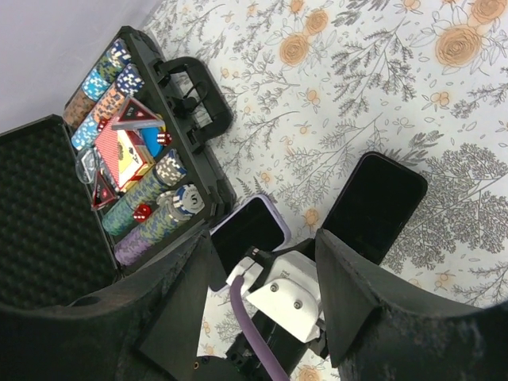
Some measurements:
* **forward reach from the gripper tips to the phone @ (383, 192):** 153 mm.
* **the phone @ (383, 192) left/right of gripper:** Right.
